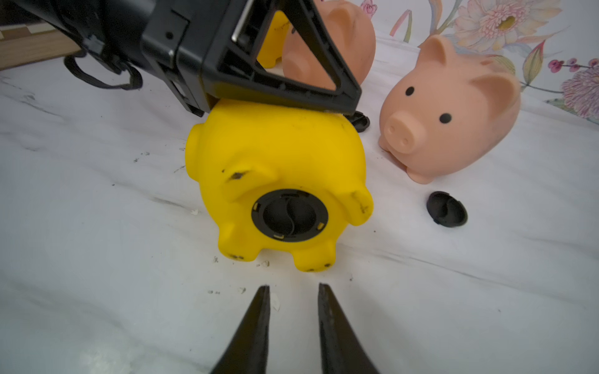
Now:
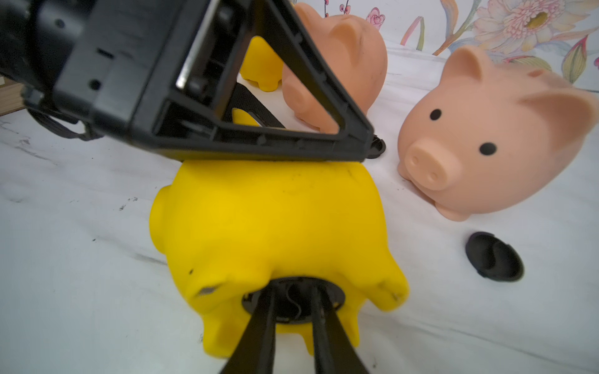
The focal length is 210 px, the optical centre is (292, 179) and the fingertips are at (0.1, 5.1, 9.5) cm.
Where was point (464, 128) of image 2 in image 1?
[429, 101]
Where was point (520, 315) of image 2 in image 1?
[460, 249]
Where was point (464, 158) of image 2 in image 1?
[428, 125]
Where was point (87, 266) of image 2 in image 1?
[110, 205]
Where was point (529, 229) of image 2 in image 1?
[476, 192]
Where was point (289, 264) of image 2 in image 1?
[291, 176]
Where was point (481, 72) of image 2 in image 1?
[446, 58]
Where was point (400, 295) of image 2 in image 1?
[366, 208]
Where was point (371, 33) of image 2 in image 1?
[363, 19]
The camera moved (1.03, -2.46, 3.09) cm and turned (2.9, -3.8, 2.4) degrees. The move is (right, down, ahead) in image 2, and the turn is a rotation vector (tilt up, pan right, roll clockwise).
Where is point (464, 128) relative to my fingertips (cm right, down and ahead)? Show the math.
Same point in image 1: (429, 101)
Lens distortion: small, but non-square pixels can throw off triangulation
Estimated depth ≈ 13.8 cm
Right of the camera ≈ 11.3 cm
Down from the camera ≈ -3.1 cm
From the fingertips = (right, down, depth) − fingertips = (11.3, -3.1, 13.8) − (0.1, 5.1, 9.5) = (11.2, -8.2, 4.3) cm
Between the fingers? no
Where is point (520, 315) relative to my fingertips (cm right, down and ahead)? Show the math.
Same point in image 1: (460, 249)
Lens distortion: small
With the camera's turn undone = (460, 249) rotated by (-2.9, 3.8, -2.4) degrees = (491, 258)
Disparity in y = 258 − 315 = -57 px
Pixels from centre = 258 − 179 = 79 px
Depth = (focal length × move down − pixels from centre × move ahead) ÷ disparity = (210 × (-2.46) − 79 × 3.09) ÷ (-57) = (-516.6 − 244.11) ÷ (-57) = -760.71 ÷ (-57) = 13.3 cm
Right of the camera ≈ 14.5 cm
Down from the camera ≈ 8.0 cm
From the fingertips = (right, down, depth) − fingertips = (14.5, 8.0, 13.3) − (0.1, 5.1, 9.5) = (14.4, 2.9, 3.8) cm
Between the fingers? no
